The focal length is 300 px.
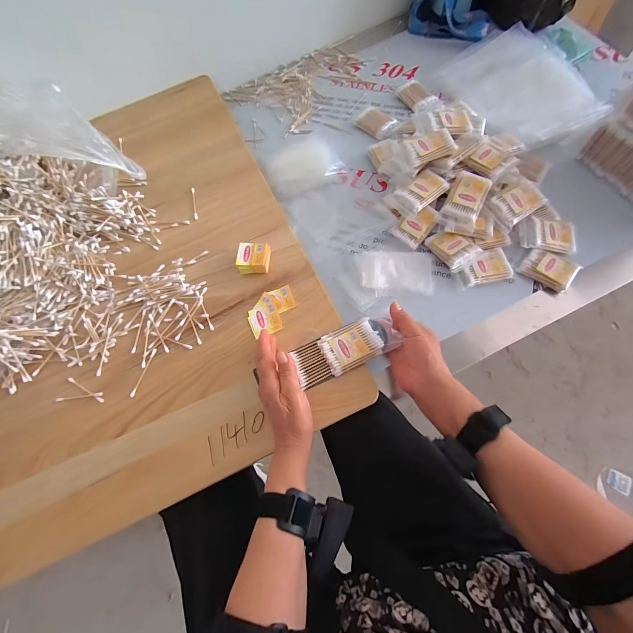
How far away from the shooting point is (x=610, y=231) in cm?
55.3

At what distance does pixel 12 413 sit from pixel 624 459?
1.28m

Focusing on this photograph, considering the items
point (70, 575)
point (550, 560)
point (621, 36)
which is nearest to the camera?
point (550, 560)

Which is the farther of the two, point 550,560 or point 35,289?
point 35,289

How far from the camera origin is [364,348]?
1.346 feet

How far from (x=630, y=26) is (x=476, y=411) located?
149.1cm

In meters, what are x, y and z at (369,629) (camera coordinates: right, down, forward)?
(0.045, 0.266, 0.256)

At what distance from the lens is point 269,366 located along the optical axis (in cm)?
36.0

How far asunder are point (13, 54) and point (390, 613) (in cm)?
107.6

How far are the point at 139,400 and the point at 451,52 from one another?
3.031ft

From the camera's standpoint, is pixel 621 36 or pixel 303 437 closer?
pixel 303 437

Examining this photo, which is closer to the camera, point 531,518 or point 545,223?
point 531,518

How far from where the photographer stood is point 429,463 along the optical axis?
359mm

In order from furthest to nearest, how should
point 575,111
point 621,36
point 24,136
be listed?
point 621,36 → point 575,111 → point 24,136

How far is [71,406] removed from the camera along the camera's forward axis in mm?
425

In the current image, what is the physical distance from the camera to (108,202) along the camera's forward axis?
1.670 ft

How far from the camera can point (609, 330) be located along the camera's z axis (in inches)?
35.44

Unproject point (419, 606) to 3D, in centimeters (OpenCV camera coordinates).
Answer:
(9.1, 25.5, 26.4)

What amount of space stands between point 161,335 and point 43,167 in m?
0.38

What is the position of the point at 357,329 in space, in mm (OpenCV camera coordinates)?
(57, 18, 422)

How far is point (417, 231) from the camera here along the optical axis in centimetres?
51.3

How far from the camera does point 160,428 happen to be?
1.364 ft

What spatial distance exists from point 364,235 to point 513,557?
0.47 metres
